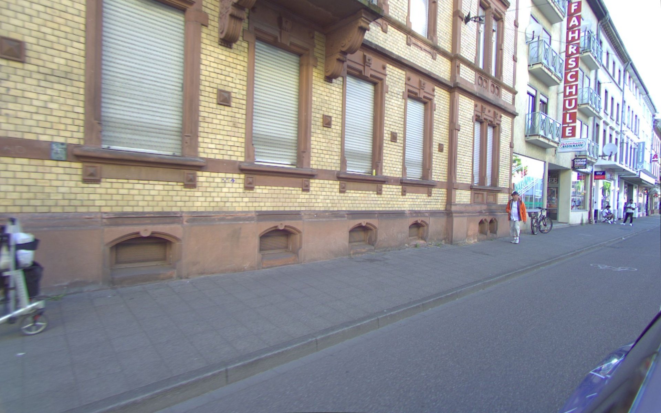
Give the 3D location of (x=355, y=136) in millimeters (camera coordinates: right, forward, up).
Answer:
(681, 7803, 1456)

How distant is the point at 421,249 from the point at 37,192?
24.6 feet

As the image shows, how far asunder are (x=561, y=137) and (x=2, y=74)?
1882cm

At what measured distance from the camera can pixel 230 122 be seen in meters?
5.55

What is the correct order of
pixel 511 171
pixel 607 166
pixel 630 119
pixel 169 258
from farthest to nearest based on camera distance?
pixel 630 119 → pixel 607 166 → pixel 511 171 → pixel 169 258

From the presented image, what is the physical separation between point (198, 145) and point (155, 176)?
776 mm

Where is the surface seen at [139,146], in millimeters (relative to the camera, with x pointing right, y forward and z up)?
(-2645, 4850, 767)

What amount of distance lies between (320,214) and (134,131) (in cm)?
350

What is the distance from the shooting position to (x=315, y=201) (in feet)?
22.3

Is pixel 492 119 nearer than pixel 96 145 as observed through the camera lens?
No

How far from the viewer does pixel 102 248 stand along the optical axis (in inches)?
171

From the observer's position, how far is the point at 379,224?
8.01 m

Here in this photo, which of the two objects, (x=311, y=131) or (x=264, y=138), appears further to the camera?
(x=311, y=131)

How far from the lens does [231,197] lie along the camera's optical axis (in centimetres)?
563

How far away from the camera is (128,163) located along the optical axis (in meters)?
4.58

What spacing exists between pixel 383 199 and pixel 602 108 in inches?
833

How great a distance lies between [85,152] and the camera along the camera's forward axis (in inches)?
165

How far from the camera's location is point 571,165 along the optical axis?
63.5 feet

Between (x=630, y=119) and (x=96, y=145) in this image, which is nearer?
(x=96, y=145)

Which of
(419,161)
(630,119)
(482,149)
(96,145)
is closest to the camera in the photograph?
(96,145)

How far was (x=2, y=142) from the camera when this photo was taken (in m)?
3.77

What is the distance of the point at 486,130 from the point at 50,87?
11.9 meters

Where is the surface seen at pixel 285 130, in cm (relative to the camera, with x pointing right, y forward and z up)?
(-78, 650, 131)
